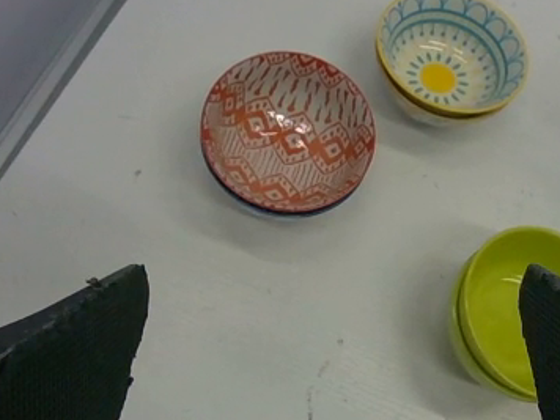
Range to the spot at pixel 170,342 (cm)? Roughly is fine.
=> 43
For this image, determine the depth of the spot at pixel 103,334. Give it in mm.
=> 123
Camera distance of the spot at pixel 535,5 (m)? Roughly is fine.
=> 0.59
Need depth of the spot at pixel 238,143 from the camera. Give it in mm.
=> 454
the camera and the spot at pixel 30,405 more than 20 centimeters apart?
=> No.
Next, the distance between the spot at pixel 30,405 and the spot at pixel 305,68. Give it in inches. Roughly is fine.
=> 15
